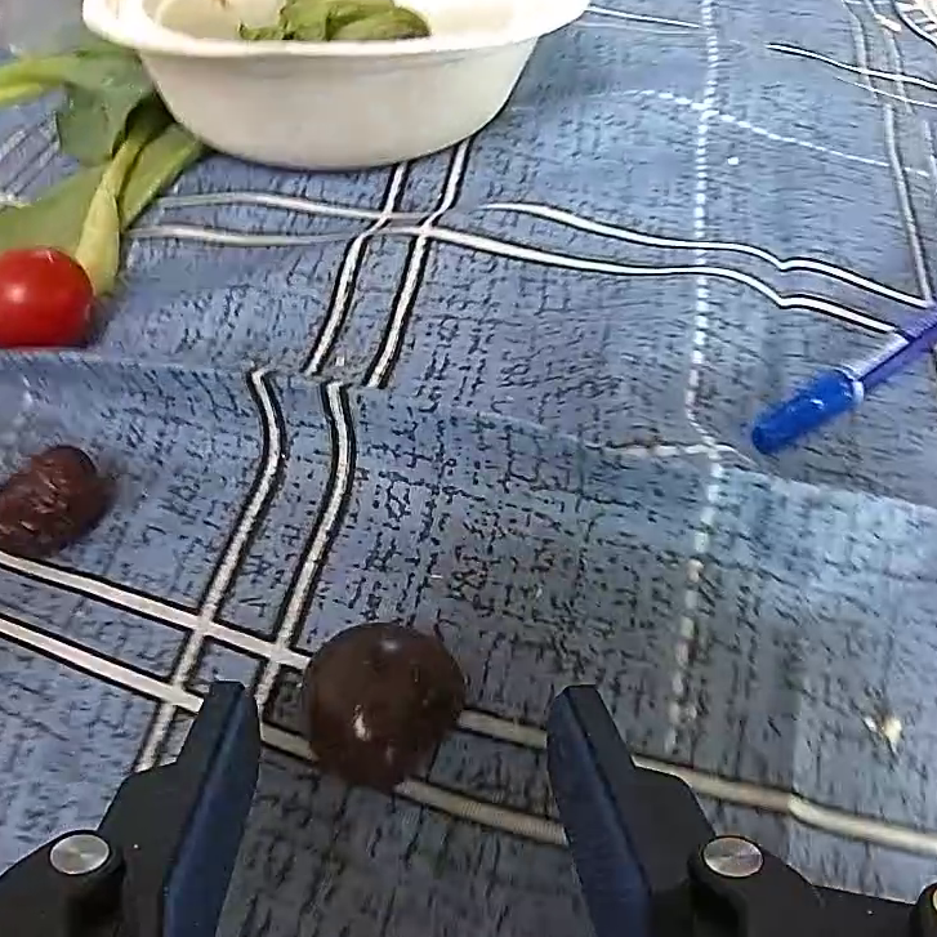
Would the smooth dark brown fruit located at column 384, row 691 need a longer hook than the tomato located at column 34, row 295 to pull it in to the camera? Return JSON.
=> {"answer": "no"}
Which is safer from a crop that removes the bottom part of the photo, the smooth dark brown fruit located at column 384, row 691 or the tomato located at column 34, row 295? Return JSON.
=> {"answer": "the tomato"}
For someone opposite the camera, to bring the smooth dark brown fruit located at column 384, row 691 closer to the tomato located at column 34, row 295, should I say move it to your left or right? Return JSON.
=> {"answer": "right"}
Compared with the smooth dark brown fruit located at column 384, row 691, which side edge of the frame is the tomato located at column 34, row 295 farther from, right or left? Return JSON.
=> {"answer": "right"}
If the smooth dark brown fruit located at column 384, row 691 were perfectly sharp in this shot, would any blur on the tomato located at column 34, row 295 come from it being in front of the focus or behind the focus? Return JSON.
=> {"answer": "behind the focus"}
